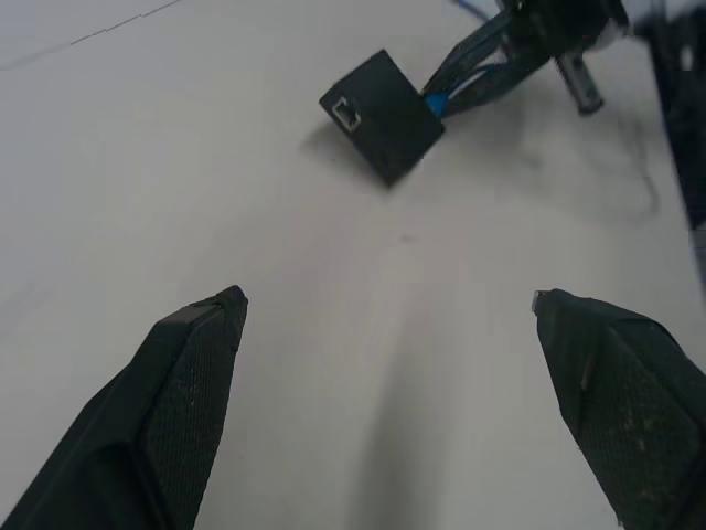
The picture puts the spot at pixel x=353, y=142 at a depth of 23.7 cm.
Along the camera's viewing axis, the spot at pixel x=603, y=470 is 7.4 cm out.
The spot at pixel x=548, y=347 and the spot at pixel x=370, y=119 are 16.7 cm apart.
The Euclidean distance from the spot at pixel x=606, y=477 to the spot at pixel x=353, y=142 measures 19.8 cm.
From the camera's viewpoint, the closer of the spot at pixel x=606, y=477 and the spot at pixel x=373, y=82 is the spot at pixel x=606, y=477.
